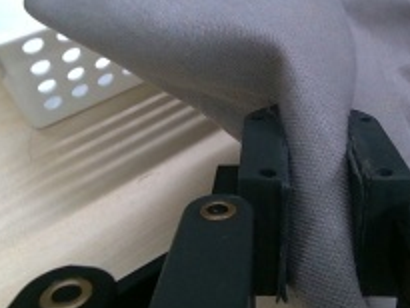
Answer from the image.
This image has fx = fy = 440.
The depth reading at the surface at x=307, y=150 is 9.2 cm.
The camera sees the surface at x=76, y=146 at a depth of 25.4 cm.
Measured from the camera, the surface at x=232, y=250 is 6.5 cm away.
